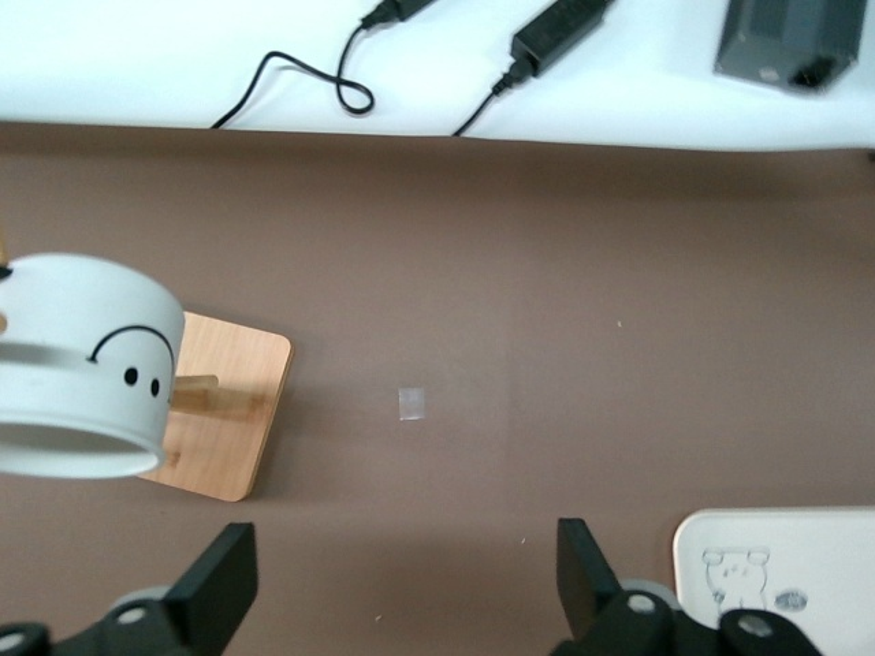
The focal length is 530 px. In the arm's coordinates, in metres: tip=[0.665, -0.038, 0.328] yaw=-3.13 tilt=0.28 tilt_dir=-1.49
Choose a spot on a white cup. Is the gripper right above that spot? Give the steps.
White cup: at (92, 338)
Spot straight below the gripper: (440, 467)
Gap right in the picture ≈ -0.146 m
Gap up in the picture ≈ 0.075 m
Picture right, in the arm's axes = (cos(yaw), sin(yaw)) = (cos(-3.13), sin(-3.13)) = (-1.000, -0.012)
Picture up, in the arm's axes = (-sin(yaw), cos(yaw)) = (0.012, -1.000)
Move = gap right × picture right + gap up × picture up = -0.146 × (-1.000, -0.012) + 0.075 × (0.012, -1.000) = (0.147, -0.073) m
New position = tip + move = (0.665, -0.038) + (0.147, -0.073) = (0.812, -0.111) m
Distance to move = √(0.147² + (-0.073)²) = 0.164 m
Lined up (within 0.02 m)? 0.164 ≥ 0.02, so no
